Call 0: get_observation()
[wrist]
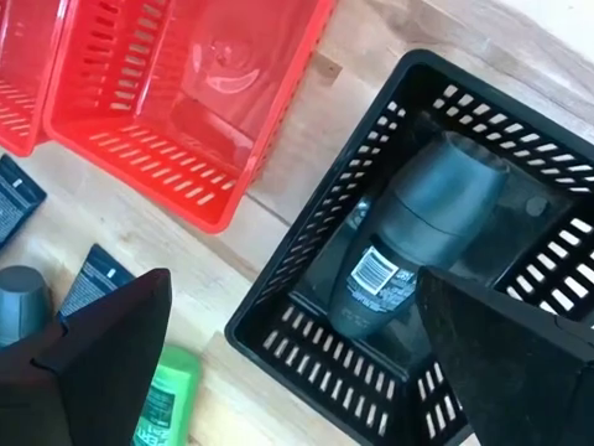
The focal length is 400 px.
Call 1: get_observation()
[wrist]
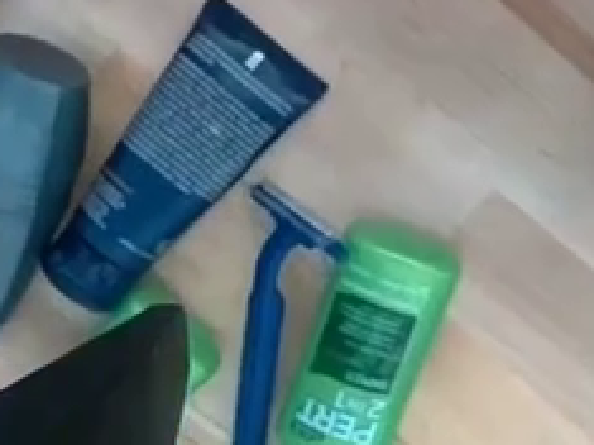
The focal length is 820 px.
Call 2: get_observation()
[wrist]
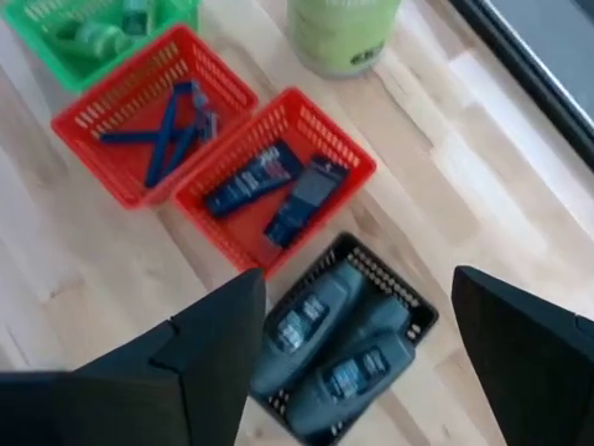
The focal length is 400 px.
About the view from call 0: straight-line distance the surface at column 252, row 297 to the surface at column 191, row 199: 2 inches
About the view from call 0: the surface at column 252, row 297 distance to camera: 7 inches
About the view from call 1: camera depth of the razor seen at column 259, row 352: 10 inches
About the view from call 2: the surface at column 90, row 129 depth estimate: 16 inches
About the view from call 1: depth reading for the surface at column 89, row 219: 10 inches
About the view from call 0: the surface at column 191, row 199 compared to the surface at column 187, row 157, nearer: The surface at column 191, row 199
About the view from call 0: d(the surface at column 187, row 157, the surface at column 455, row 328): 7 inches
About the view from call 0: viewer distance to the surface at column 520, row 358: 3 inches
